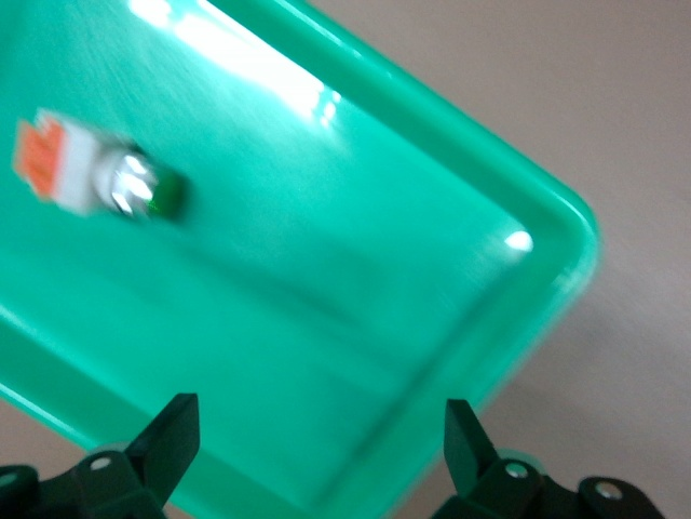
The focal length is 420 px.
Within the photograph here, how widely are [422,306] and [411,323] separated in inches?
0.44

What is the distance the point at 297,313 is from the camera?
0.228 meters

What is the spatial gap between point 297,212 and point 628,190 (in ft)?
0.540

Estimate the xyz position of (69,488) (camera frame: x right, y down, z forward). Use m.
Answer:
(-0.067, 0.054, 0.100)

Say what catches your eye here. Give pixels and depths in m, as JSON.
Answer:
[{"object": "grey-bodied green button", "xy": [97, 174], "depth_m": 0.191}]

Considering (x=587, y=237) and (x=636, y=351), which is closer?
(x=587, y=237)

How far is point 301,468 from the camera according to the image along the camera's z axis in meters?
0.250

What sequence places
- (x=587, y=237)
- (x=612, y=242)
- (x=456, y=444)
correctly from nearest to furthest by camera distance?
(x=456, y=444)
(x=587, y=237)
(x=612, y=242)

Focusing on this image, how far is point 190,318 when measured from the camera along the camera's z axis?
0.766 feet

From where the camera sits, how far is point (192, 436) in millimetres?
145

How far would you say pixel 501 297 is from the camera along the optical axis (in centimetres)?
21.5

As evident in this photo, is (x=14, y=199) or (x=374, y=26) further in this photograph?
(x=14, y=199)

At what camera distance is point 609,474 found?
0.238 metres

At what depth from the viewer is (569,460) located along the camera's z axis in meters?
0.238

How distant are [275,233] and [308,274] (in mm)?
27

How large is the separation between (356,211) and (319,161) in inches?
1.23

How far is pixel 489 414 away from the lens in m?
0.235

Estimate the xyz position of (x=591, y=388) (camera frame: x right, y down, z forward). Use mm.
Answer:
(133, 68, 227)
